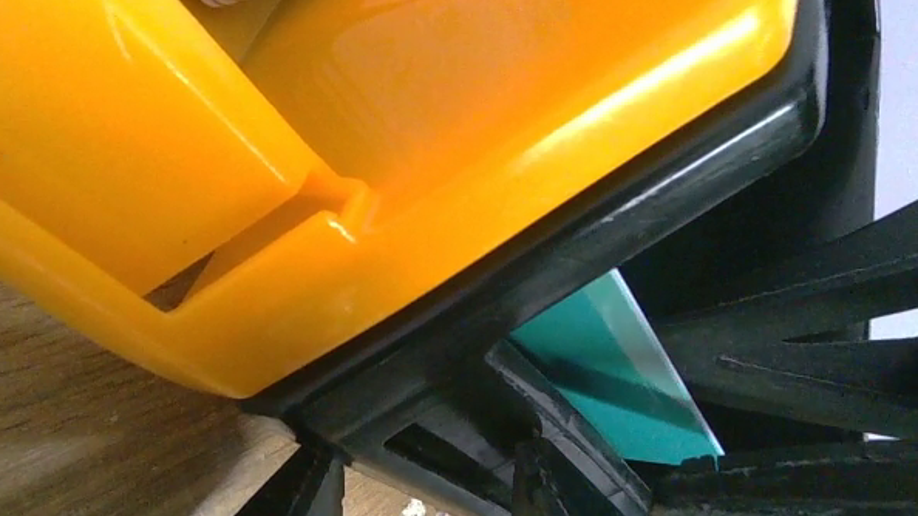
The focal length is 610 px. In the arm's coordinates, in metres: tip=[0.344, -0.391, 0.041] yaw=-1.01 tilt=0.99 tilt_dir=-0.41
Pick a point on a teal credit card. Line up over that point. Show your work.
Teal credit card: pixel (594, 345)
Going straight down, the gripper lands at: (426, 477)
Offset right in the image ≈ 0.012 m
Offset up in the image ≈ 0.021 m
Image right, in the arm's axes = (cos(yaw), sin(yaw)) = (cos(-1.01), sin(-1.01)) = (0.532, -0.847)
Image up, in the arm's axes = (-sin(yaw), cos(yaw)) = (0.847, 0.532)
Move = offset right × image right + offset up × image up = 0.012 × (0.532, -0.847) + 0.021 × (0.847, 0.532) = (0.024, 0.001) m
Target = tip + move = (0.344, -0.391) + (0.024, 0.001) = (0.368, -0.390) m
Distance to move = √(0.024² + 0.001²) = 0.024 m
Lined up before moving (within 0.02 m)? 0.024 ≥ 0.02, so no
